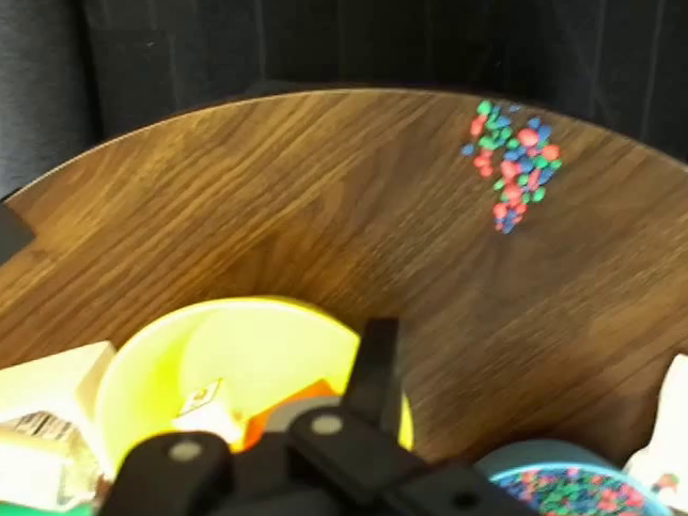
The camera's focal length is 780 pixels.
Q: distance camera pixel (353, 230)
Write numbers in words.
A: Four hundred seventy-six millimetres.
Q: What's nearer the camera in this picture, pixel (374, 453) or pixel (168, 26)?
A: Pixel (374, 453).
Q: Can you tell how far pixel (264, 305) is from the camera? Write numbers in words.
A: Four hundred twenty-seven millimetres.
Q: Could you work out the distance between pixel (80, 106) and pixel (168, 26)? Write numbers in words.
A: Two hundred twenty millimetres.
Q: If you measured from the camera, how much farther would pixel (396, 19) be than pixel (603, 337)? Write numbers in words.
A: Nine hundred twenty-eight millimetres.
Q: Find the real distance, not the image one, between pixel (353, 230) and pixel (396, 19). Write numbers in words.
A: One thousand thirty-three millimetres.
